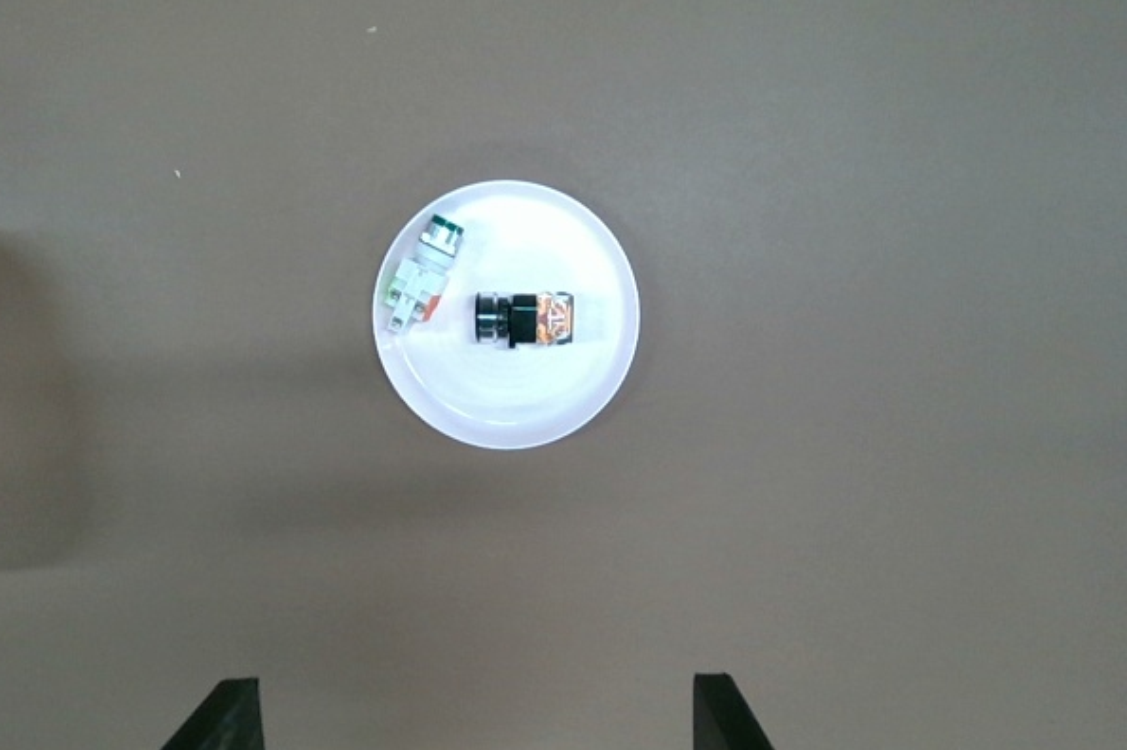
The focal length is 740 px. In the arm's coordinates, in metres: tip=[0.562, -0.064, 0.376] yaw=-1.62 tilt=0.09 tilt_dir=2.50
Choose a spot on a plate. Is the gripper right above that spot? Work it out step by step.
Plate: at (493, 396)
Where the gripper would land: (531, 406)
Offset right in the picture ≈ -0.026 m
Offset up in the picture ≈ 0.008 m
Picture right, in the arm's axes = (cos(yaw), sin(yaw)) = (cos(-1.62), sin(-1.62)) = (-0.049, -0.999)
Picture up, in the arm's axes = (-sin(yaw), cos(yaw)) = (0.999, -0.049)
Move = offset right * picture right + offset up * picture up = -0.026 * (-0.049, -0.999) + 0.008 * (0.999, -0.049) = (0.009, 0.026) m
Goal = tip + move = (0.562, -0.064) + (0.009, 0.026) = (0.571, -0.038) m
Length of the move = sqrt(0.009^2 + 0.026^2) = 0.028 m
Lined up (within 0.02 m)? 0.028 >= 0.02, so no
